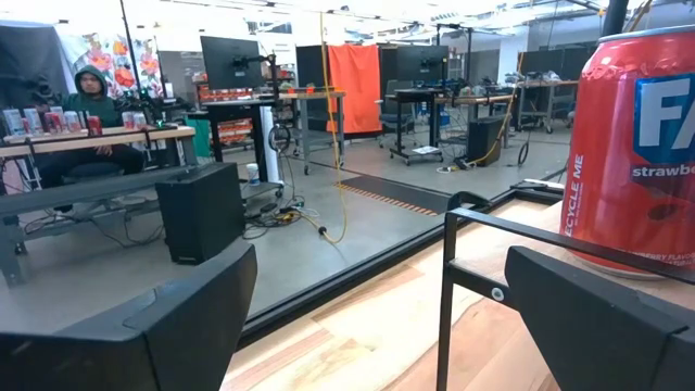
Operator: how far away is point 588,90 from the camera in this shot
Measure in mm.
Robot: Estimated at 175mm.
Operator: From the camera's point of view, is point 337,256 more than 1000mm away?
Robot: Yes.
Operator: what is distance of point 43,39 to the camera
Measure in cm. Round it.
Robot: The depth is 340cm.
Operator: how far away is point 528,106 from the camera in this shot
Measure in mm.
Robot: 5452mm or so.
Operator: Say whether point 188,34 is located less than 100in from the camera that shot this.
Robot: No.
